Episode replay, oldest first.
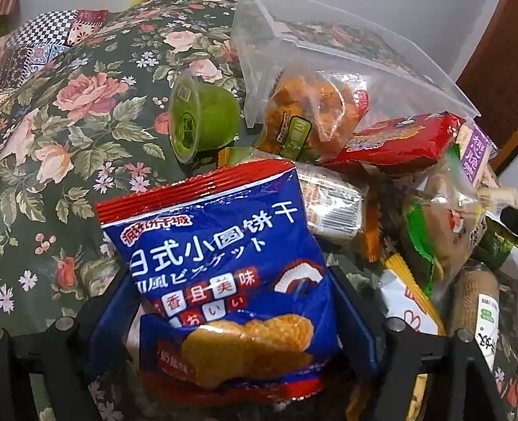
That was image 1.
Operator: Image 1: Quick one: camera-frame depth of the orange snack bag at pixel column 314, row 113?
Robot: 0.144m
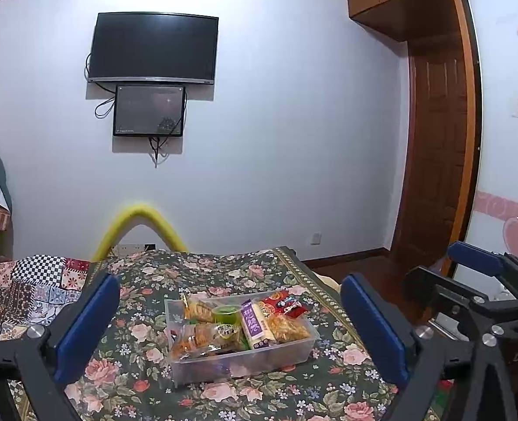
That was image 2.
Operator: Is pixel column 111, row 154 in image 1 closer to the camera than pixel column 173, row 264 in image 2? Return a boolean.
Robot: true
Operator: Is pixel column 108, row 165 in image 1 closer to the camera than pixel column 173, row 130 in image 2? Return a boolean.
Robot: true
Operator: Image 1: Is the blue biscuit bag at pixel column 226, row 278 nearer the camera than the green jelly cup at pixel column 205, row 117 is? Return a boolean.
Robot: true
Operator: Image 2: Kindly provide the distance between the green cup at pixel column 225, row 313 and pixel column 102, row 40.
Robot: 1.494m
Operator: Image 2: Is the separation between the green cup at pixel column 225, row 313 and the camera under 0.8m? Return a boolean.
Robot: true
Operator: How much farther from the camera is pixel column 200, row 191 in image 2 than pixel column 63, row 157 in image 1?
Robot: 1.450m
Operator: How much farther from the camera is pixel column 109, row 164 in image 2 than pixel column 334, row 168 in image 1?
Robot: 1.189m
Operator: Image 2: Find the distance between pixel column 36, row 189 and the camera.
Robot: 1.183m
